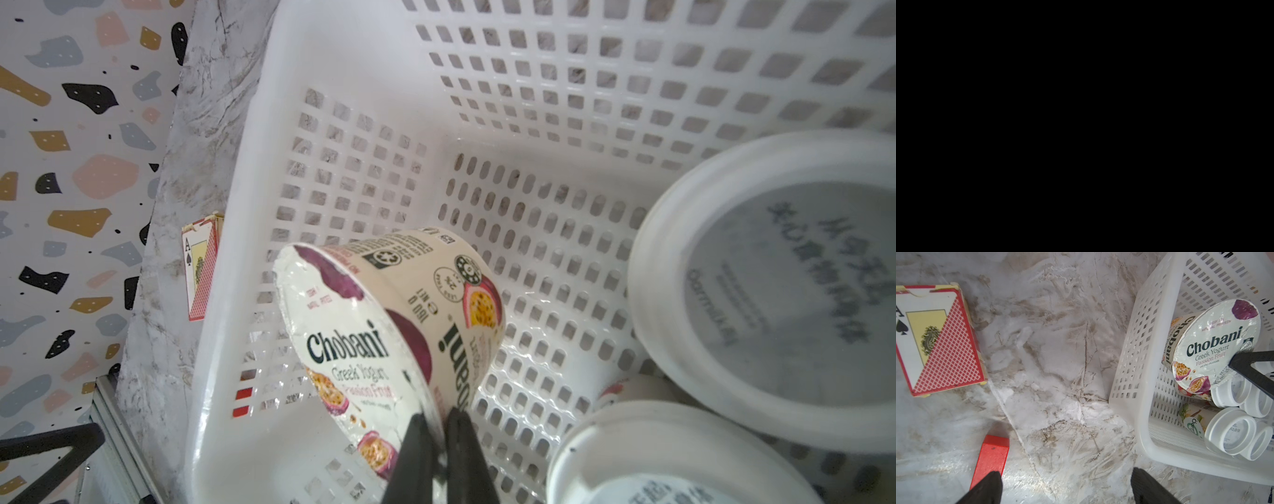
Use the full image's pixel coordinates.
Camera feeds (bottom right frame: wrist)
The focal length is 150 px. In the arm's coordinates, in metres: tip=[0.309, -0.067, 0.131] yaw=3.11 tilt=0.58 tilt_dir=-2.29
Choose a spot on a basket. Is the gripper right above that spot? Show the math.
Basket: at (1129, 382)
Spot straight below the gripper: (1034, 429)
Offset right in the picture ≈ 0.098 m
Offset up in the picture ≈ 0.057 m
Picture right, in the arm's axes = (cos(yaw), sin(yaw)) = (cos(3.11), sin(3.11)) = (-1.000, 0.032)
Picture up, in the arm's axes = (-sin(yaw), cos(yaw)) = (-0.032, -1.000)
Move = offset right × picture right + offset up × picture up = 0.098 × (-1.000, 0.032) + 0.057 × (-0.032, -1.000) = (-0.100, -0.054) m
Goal = tip + move = (0.309, -0.067) + (-0.100, -0.054) = (0.209, -0.121) m
Distance to move = √((-0.100)² + (-0.054)²) = 0.114 m
Lined up (within 0.02 m)? 0.114 ≥ 0.02, so no
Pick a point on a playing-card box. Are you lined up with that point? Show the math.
Playing-card box: at (931, 340)
Spot straight below the gripper: (1034, 429)
Offset right in the picture ≈ -0.100 m
Offset up in the picture ≈ 0.096 m
Picture right, in the arm's axes = (cos(yaw), sin(yaw)) = (cos(3.11), sin(3.11)) = (-1.000, 0.032)
Picture up, in the arm's axes = (-sin(yaw), cos(yaw)) = (-0.032, -1.000)
Move = offset right × picture right + offset up × picture up = -0.100 × (-1.000, 0.032) + 0.096 × (-0.032, -1.000) = (0.097, -0.099) m
Goal = tip + move = (0.309, -0.067) + (0.097, -0.099) = (0.406, -0.166) m
Distance to move = √(0.097² + (-0.099)²) = 0.139 m
Lined up (within 0.02 m)? 0.139 ≥ 0.02, so no
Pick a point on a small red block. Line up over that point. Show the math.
Small red block: at (994, 454)
Spot straight below the gripper: (1034, 429)
Offset right in the picture ≈ -0.048 m
Offset up in the picture ≈ -0.015 m
Picture right, in the arm's axes = (cos(yaw), sin(yaw)) = (cos(3.11), sin(3.11)) = (-1.000, 0.032)
Picture up, in the arm's axes = (-sin(yaw), cos(yaw)) = (-0.032, -1.000)
Move = offset right × picture right + offset up × picture up = -0.048 × (-1.000, 0.032) + (-0.015) × (-0.032, -1.000) = (0.048, 0.013) m
Goal = tip + move = (0.309, -0.067) + (0.048, 0.013) = (0.357, -0.054) m
Distance to move = √(0.048² + 0.013²) = 0.050 m
Already lined up (within 0.02 m)? 0.050 ≥ 0.02, so no
